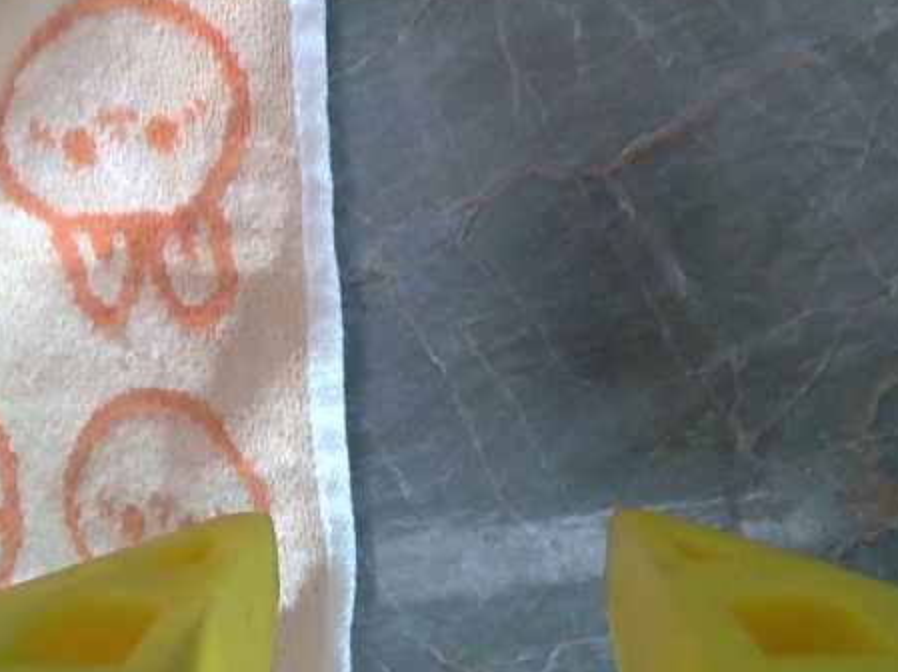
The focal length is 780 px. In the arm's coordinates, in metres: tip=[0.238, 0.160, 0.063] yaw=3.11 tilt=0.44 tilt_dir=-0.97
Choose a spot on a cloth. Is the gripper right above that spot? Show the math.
Cloth: at (67, 309)
Where the gripper would land: (514, 420)
Gap right in the picture ≈ -0.093 m
Gap up in the picture ≈ 0.017 m
Picture right, in the arm's axes = (cos(yaw), sin(yaw)) = (cos(3.11), sin(3.11)) = (-1.000, 0.032)
Picture up, in the arm's axes = (-sin(yaw), cos(yaw)) = (-0.032, -1.000)
Move = gap right * picture right + gap up * picture up = -0.093 * (-1.000, 0.032) + 0.017 * (-0.032, -1.000) = (0.092, -0.020) m
New position = tip + move = (0.238, 0.160) + (0.092, -0.020) = (0.330, 0.140) m
Length of the move = sqrt(0.092^2 + (-0.020)^2) = 0.094 m
Lined up (within 0.02 m)? 0.094 >= 0.02, so no
